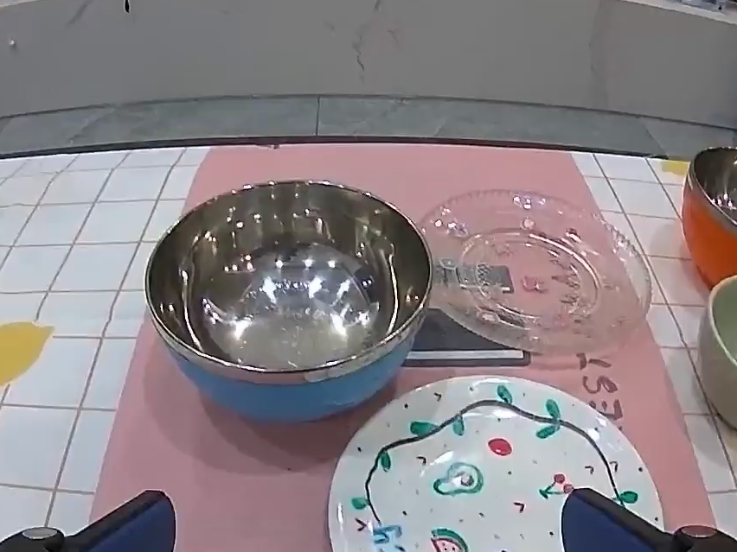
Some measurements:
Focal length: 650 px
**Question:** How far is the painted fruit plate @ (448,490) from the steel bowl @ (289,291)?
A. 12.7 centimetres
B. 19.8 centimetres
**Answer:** A. 12.7 centimetres

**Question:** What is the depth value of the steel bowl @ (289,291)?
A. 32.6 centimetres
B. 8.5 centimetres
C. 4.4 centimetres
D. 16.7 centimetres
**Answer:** A. 32.6 centimetres

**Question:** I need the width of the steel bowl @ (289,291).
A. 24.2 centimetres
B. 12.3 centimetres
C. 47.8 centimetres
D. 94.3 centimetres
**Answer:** B. 12.3 centimetres

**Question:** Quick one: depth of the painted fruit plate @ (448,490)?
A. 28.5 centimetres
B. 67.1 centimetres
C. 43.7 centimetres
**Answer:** A. 28.5 centimetres

